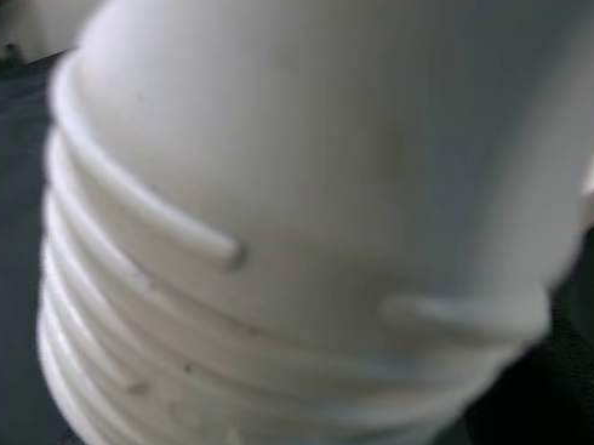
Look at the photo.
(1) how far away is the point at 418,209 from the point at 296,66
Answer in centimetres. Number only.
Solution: 1.9
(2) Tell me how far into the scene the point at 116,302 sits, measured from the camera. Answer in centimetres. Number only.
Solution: 5.6
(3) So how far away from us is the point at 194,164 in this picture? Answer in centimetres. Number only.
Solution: 5.1
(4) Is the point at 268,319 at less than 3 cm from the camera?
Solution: Nope.
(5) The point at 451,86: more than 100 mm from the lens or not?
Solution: Nope.
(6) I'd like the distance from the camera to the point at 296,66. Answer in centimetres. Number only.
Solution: 4.8
